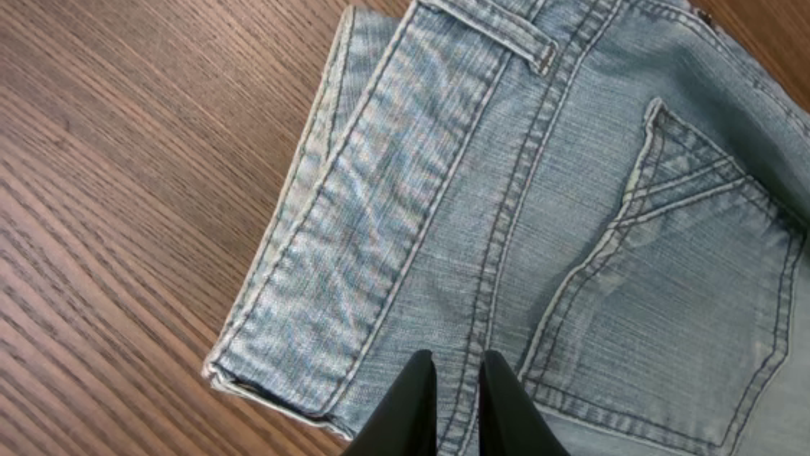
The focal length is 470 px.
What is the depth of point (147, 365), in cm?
17.5
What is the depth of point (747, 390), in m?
0.219
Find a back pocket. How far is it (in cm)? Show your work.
Position in the image: (657, 352)
Edges: (616, 431), (746, 175)
Size in pixels = √((746 - 616)² + (431 - 175)²) = 287 px
Real size ≈ 12.5 cm
Distance from the camera = focal length · real size / size in pixels = 470 · 12.5 / 287 = 20.5 cm
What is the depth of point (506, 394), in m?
0.073
